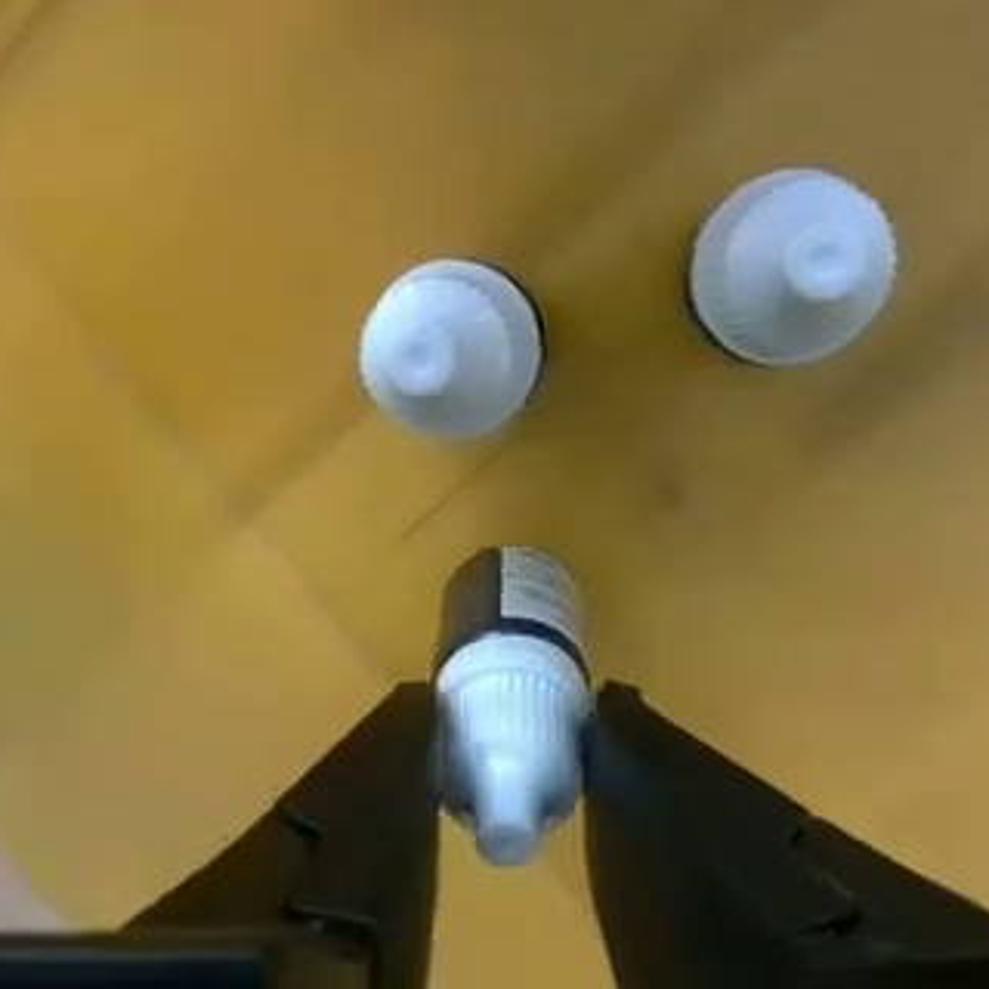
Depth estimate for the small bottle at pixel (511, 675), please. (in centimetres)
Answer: Estimated at 10.2 cm.
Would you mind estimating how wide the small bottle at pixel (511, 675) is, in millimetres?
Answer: Close to 15 mm.
